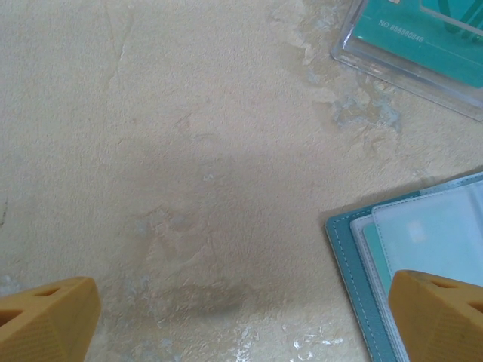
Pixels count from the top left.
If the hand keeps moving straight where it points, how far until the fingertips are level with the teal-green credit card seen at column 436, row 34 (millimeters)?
117
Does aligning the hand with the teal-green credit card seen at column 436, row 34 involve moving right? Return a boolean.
True
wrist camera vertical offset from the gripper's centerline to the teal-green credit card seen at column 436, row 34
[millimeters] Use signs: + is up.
+73
